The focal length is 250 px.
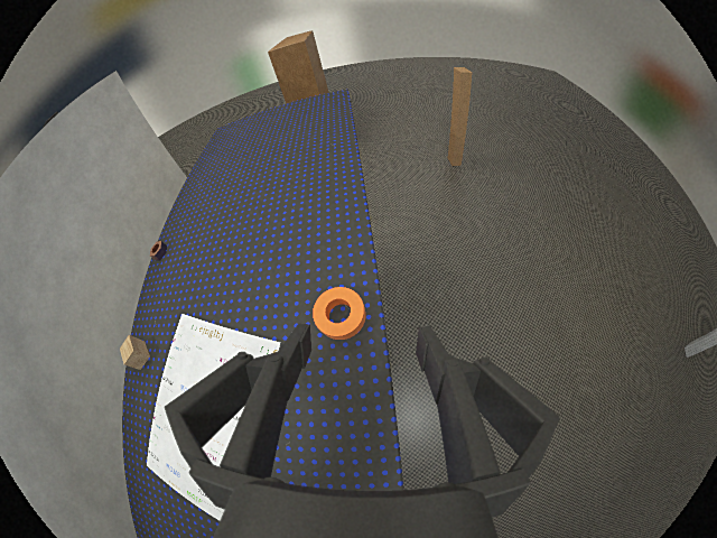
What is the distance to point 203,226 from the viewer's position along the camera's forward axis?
45.7 cm

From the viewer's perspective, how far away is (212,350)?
0.318 meters

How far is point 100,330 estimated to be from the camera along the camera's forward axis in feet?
1.417

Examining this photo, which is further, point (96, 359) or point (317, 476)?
point (96, 359)

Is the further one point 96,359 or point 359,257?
point 96,359

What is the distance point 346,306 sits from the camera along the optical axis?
1.062ft

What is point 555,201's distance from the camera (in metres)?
1.254

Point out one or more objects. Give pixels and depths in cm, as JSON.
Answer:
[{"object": "cube", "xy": [134, 352], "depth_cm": 29.5}, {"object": "nut", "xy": [159, 252], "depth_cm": 42.9}]

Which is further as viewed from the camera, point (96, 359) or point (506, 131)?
point (506, 131)

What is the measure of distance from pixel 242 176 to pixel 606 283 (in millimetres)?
1763

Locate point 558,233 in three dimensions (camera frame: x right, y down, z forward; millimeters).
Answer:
(1173, -207, 1139)

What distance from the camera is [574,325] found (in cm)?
88.7

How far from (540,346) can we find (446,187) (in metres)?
1.037

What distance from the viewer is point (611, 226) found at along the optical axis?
108.6 centimetres

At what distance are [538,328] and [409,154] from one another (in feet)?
4.508

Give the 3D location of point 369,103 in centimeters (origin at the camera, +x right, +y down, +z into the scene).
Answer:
(10.7, -166.6, 215.7)

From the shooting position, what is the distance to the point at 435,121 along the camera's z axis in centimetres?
183.0

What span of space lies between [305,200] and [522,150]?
6.357 feet
